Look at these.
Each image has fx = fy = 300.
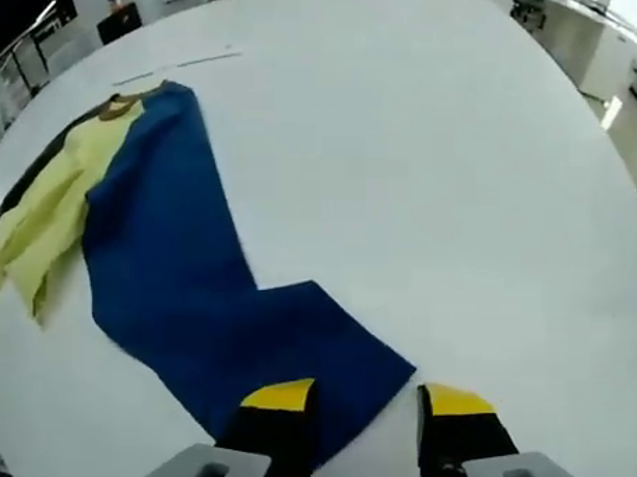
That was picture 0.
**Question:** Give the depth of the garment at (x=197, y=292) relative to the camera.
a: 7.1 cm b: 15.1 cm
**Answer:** b: 15.1 cm

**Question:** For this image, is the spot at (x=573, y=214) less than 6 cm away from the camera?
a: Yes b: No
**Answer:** b: No

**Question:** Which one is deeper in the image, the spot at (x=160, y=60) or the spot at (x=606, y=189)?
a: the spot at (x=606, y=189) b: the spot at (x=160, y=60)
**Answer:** b: the spot at (x=160, y=60)

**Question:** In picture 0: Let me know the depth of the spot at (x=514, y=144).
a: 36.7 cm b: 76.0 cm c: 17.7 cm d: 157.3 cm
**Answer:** c: 17.7 cm

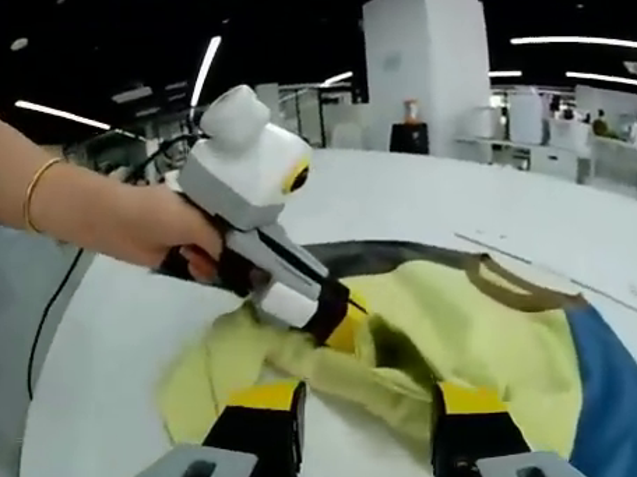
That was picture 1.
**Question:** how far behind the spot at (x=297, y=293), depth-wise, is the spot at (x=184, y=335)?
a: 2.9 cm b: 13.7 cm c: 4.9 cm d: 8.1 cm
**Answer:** d: 8.1 cm

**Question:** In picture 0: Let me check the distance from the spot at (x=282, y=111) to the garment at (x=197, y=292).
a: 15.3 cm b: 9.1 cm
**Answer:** a: 15.3 cm

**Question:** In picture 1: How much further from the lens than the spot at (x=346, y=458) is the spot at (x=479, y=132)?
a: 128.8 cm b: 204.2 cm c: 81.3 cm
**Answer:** b: 204.2 cm

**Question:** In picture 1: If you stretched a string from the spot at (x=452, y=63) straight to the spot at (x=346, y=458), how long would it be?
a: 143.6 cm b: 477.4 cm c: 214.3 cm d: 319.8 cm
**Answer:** d: 319.8 cm

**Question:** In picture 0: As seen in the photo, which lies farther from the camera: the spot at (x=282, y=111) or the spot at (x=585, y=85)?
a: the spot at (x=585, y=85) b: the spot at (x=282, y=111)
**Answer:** a: the spot at (x=585, y=85)

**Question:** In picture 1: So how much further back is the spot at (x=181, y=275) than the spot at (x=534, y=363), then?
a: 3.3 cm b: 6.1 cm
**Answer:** b: 6.1 cm

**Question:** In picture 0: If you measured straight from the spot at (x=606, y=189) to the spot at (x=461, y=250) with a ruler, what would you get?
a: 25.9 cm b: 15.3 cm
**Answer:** b: 15.3 cm

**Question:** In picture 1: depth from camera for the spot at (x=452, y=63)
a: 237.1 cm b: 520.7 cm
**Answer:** a: 237.1 cm

